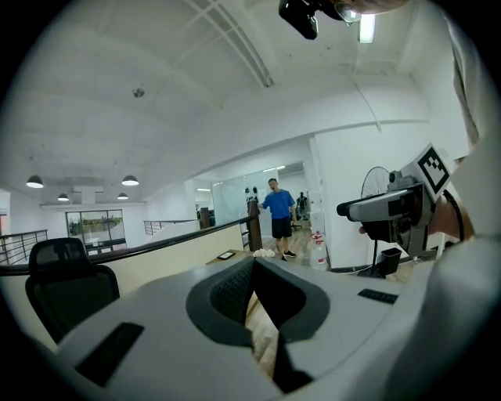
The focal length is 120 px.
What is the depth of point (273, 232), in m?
2.52
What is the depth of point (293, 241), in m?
3.14
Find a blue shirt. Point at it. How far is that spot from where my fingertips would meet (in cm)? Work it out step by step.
Where the fingertips would meet: at (260, 252), depth ≈ 11.0 cm
Blue shirt: at (279, 200), depth ≈ 247.7 cm
Ahead = object depth − fingertip depth = 247.7 − 11.0 = 236.7 cm
Right of the fingertips ≈ 56.8 cm
Down from the fingertips ≈ -0.1 cm
Distance = √(ahead² + right² + down²) = √(236.7² + 56.8² + (-0.1)²) = 243.4 cm
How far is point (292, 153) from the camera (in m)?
3.41
